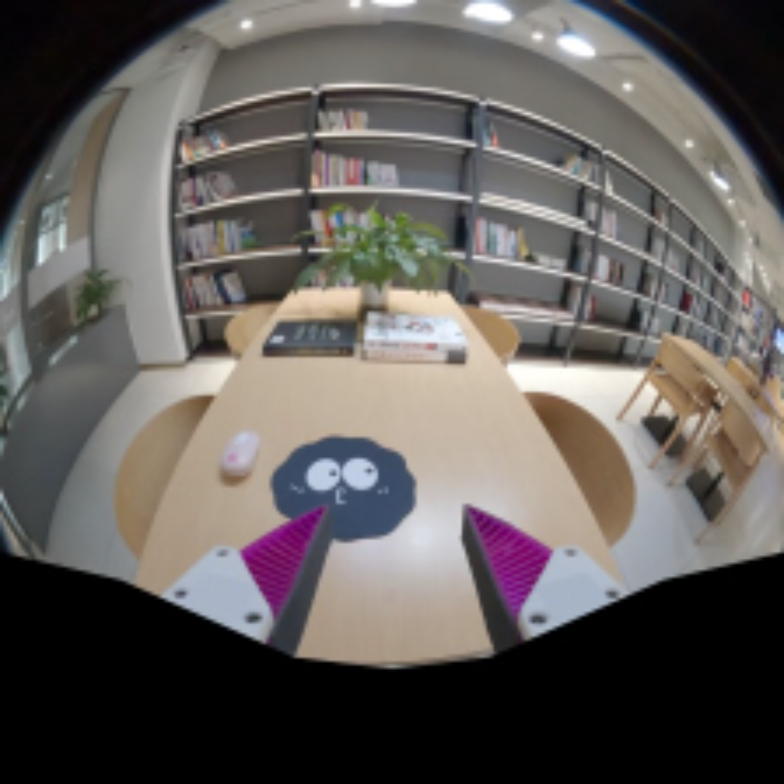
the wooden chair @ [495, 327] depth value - 1161 mm
